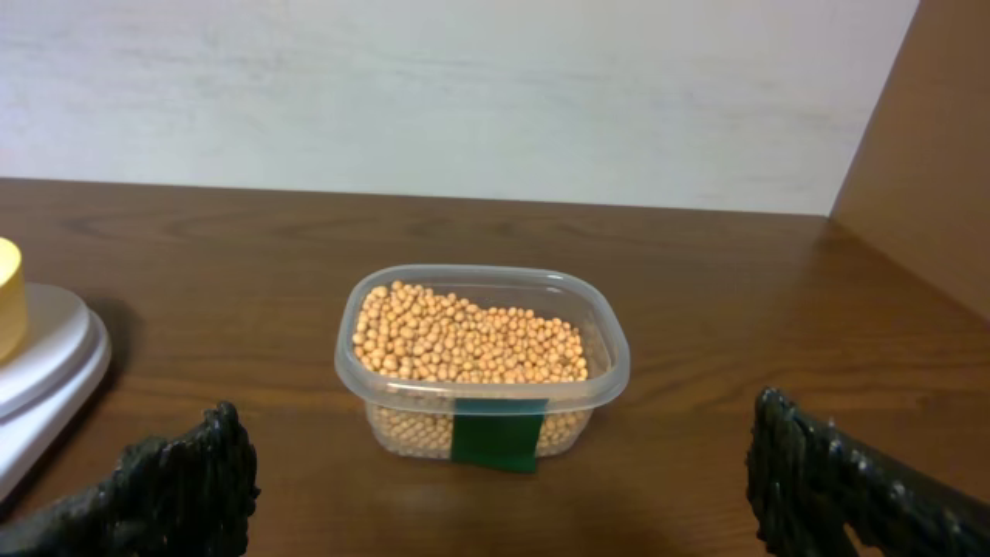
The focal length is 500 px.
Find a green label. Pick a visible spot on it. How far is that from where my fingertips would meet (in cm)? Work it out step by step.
Where the fingertips would meet: pixel (489, 460), depth ≈ 9.5 cm
Green label: pixel (497, 440), depth ≈ 26.8 cm
Ahead = object depth − fingertip depth = 26.8 − 9.5 = 17.3 cm
Right of the fingertips ≈ 0.4 cm
Down from the fingertips ≈ 5.3 cm
Total distance = √(ahead² + right² + down²) = √(17.3² + 0.4² + 5.3²) = 18.1 cm
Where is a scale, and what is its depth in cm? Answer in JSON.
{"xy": [53, 333], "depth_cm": 29.3}
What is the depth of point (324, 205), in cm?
56.5
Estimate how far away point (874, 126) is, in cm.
61.4
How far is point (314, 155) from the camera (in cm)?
57.2
